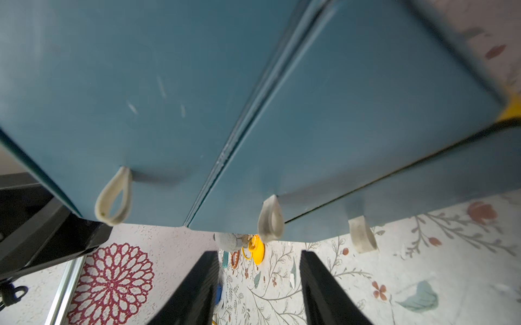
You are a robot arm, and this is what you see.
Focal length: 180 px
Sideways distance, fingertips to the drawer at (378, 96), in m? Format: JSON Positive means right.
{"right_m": 0.032}
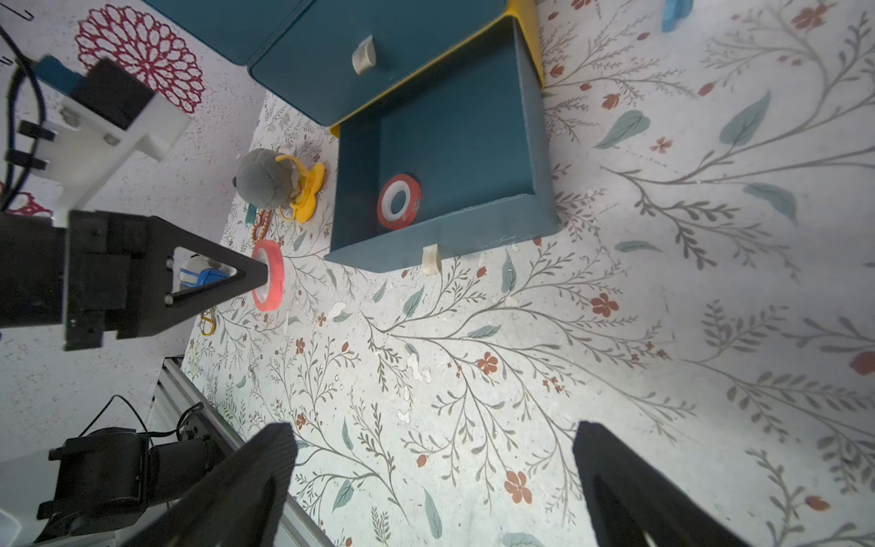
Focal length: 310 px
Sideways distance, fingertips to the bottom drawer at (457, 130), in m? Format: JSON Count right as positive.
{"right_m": 0.020}
